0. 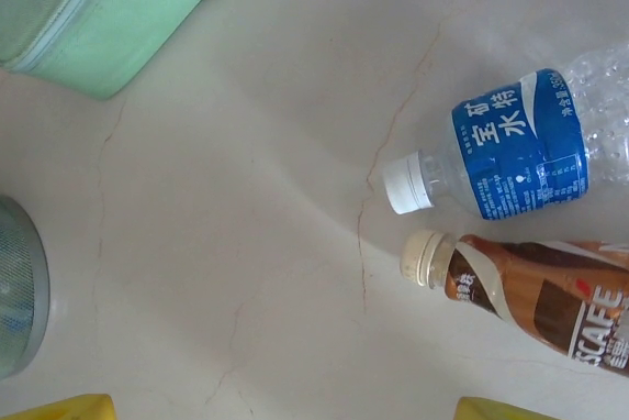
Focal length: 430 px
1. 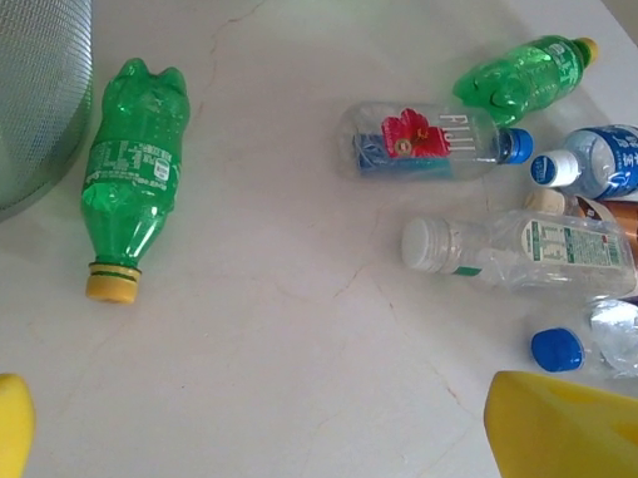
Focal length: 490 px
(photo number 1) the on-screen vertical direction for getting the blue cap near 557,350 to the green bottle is up
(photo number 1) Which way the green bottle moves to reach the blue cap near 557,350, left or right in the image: right.
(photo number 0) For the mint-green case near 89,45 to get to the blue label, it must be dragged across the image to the right.
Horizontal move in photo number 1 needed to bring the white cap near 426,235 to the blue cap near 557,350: right.
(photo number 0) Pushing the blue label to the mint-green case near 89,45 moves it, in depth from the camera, farther
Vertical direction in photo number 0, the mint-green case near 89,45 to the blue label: down.
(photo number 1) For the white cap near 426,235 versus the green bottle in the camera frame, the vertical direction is down.
